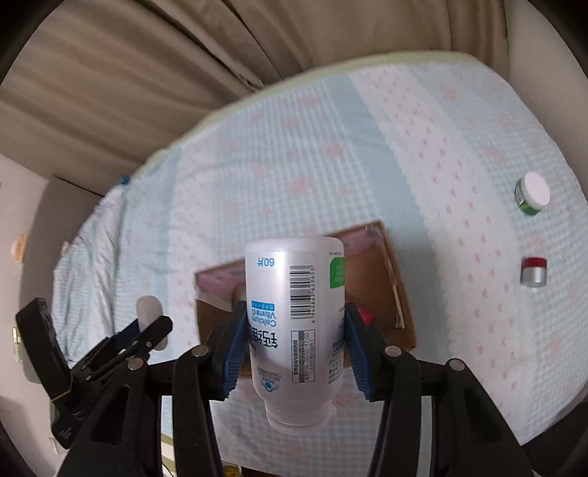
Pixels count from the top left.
Operator: Tell me by how much point (448,217) is farther from the camera than point (322,363).
a. 0.222m
b. 1.151m
c. 0.384m
d. 0.665m
Robot: a.
Operator: Tell me by how much point (156,226) is farther from the camera than point (305,106).
a. 0.112m
b. 0.165m
c. 0.242m
d. 0.076m
Robot: a.
Operator: Tell me by how much point (438,138) is farther from the camera than point (132,403).
a. 0.193m
b. 0.124m
c. 0.301m
d. 0.468m
Robot: c.
Operator: Guess how far point (218,347) is from the lens.
a. 0.078m
b. 0.192m
c. 0.122m
Robot: a.
